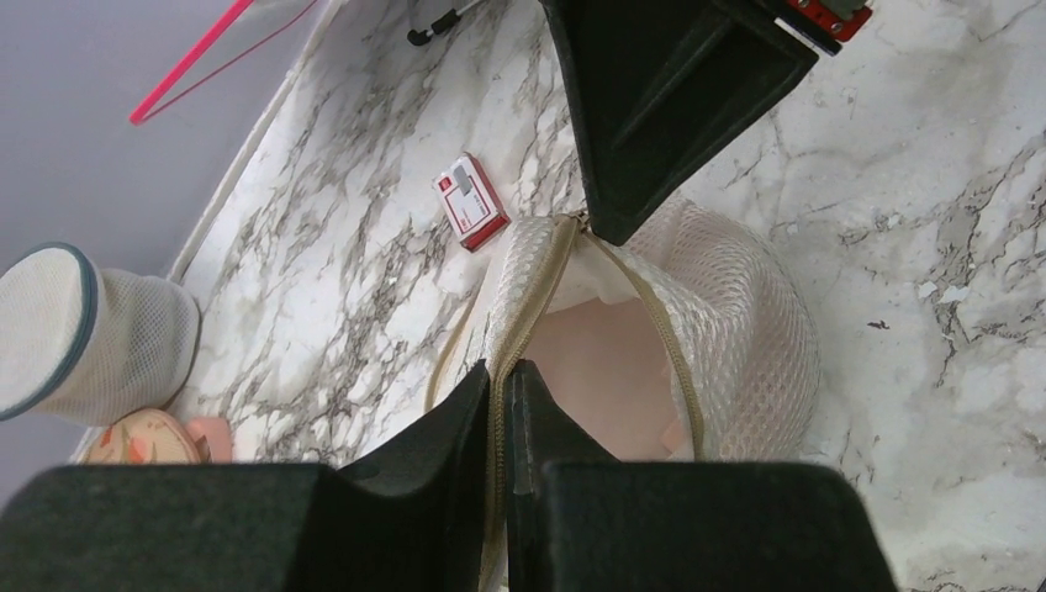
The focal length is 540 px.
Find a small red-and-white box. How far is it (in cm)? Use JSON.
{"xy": [477, 216], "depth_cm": 38.3}
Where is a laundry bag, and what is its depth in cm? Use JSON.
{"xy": [99, 326], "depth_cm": 45.3}
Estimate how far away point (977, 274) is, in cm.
24.1
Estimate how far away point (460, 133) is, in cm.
43.8
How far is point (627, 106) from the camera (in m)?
0.149
